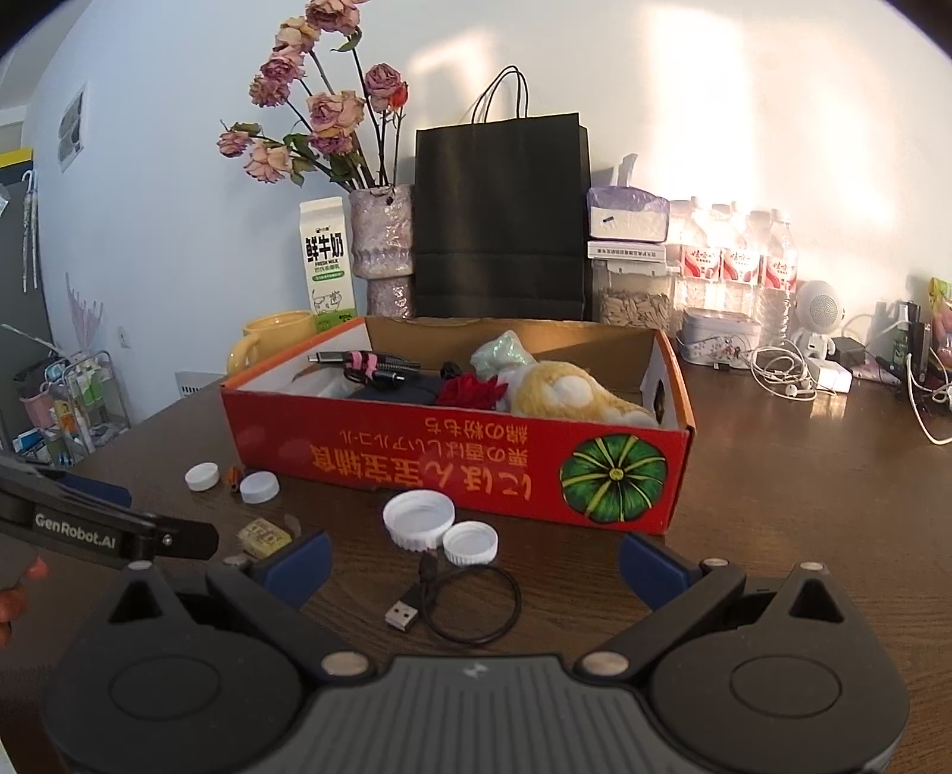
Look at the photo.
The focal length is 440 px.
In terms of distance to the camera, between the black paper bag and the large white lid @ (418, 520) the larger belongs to the black paper bag.
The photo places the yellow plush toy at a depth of 0.261 m.
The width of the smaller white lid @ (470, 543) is 0.030 m.
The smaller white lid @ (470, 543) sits 0.236 m from the camera.
